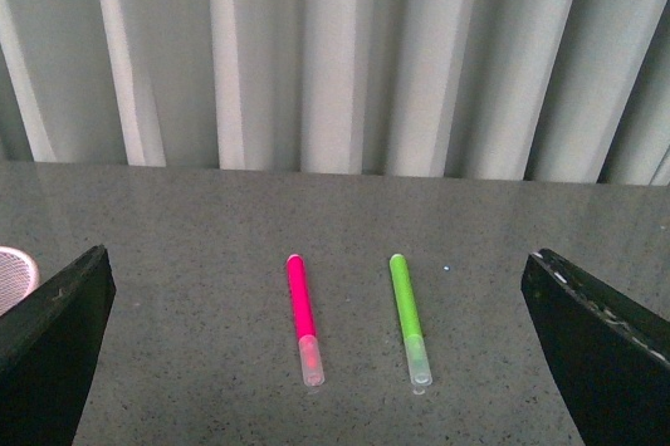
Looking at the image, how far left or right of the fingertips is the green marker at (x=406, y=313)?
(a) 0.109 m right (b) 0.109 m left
a
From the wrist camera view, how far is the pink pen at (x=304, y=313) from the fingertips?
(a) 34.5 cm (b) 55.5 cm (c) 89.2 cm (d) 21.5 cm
a
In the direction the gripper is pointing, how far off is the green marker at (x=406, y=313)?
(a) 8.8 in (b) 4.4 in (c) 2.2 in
a
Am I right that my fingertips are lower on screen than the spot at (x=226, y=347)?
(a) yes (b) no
b
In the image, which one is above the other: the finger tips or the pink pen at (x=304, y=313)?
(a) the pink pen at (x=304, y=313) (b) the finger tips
b
